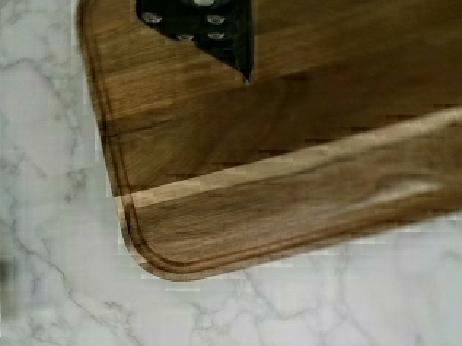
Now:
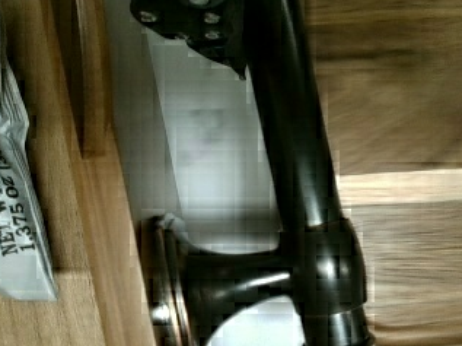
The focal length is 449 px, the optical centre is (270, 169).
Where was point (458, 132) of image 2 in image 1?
[204, 154]
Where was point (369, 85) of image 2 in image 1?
[154, 140]
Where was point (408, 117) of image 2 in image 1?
[177, 152]
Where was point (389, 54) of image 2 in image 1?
[162, 123]
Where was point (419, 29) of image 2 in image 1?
[175, 107]
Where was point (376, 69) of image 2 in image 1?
[156, 132]
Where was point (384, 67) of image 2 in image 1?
[160, 130]
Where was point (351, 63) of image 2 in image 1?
[143, 131]
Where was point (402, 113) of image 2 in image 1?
[173, 151]
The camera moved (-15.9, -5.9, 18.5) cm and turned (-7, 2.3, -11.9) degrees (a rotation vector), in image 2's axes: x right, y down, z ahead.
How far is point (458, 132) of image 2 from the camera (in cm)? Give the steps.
Same point in image 1: (204, 154)
Lens distortion: small
Corrected for the turn = (204, 154) rotated by (7, -2.3, 11.9) degrees = (195, 83)
Disparity in x = 195 - 458 = -263 px
Pixels from centre = 195 - 270 = -75 px
Depth = (focal length · move right - pixels from centre · move ahead) / disparity = (449 · (-15.9) - (-75) · 18.5) / (-263) = (-7139.1 - (-1387.5)) / (-263) = -5751.6 / (-263) = 21.9 cm
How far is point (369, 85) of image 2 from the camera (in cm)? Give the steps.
Same point in image 1: (154, 140)
Lens distortion: small
Corrected for the turn = (154, 140) rotated by (7, -2.3, 11.9) degrees = (147, 58)
Disparity in x = 147 - 369 = -222 px
Pixels from centre = 147 - 270 = -123 px
Depth = (focal length · move right - pixels from centre · move ahead) / disparity = (449 · (-15.9) - (-123) · 18.5) / (-222) = (-7139.1 - (-2275.5)) / (-222) = -4863.6 / (-222) = 21.9 cm
